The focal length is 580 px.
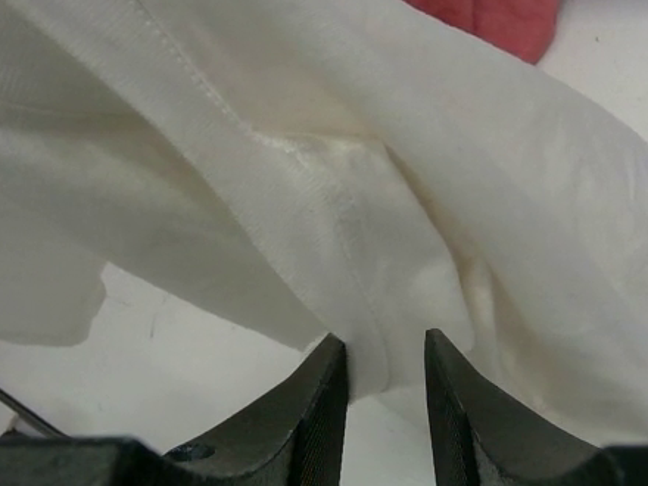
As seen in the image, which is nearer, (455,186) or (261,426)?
(261,426)

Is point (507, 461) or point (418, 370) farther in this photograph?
point (418, 370)

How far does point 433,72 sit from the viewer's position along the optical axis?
0.605ft

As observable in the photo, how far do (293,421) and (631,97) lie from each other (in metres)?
0.388

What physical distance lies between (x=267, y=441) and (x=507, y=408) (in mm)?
40

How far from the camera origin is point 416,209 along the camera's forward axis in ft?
0.482

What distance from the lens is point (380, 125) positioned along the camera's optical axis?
140mm

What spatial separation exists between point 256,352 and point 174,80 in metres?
0.370

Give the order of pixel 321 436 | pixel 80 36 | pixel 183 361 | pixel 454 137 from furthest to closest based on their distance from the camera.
pixel 183 361 → pixel 454 137 → pixel 80 36 → pixel 321 436

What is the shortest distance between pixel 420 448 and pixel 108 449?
0.362 metres

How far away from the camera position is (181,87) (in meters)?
0.125

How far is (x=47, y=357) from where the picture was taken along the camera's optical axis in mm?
617

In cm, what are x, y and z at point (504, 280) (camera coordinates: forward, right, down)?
(16.7, 5.4, 1.1)

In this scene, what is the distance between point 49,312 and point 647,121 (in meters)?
0.374

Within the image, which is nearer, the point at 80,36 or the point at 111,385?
the point at 80,36

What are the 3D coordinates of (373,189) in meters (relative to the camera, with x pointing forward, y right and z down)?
(0.139, 0.012, -0.013)

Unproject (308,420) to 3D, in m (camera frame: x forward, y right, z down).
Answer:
(0.091, -0.002, 0.028)

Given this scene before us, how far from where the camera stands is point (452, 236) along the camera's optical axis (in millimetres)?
160

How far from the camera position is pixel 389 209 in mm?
142

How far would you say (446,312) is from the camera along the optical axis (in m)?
0.154

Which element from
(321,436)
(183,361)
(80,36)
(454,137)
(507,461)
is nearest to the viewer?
(507,461)

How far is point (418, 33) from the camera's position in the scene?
7.13 inches
